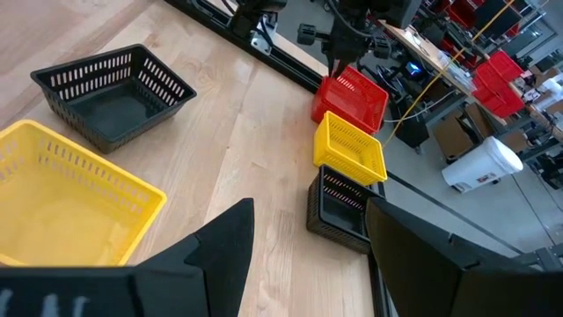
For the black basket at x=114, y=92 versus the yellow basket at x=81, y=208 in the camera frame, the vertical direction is up.
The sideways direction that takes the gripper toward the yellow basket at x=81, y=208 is left.
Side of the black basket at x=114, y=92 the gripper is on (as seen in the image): right
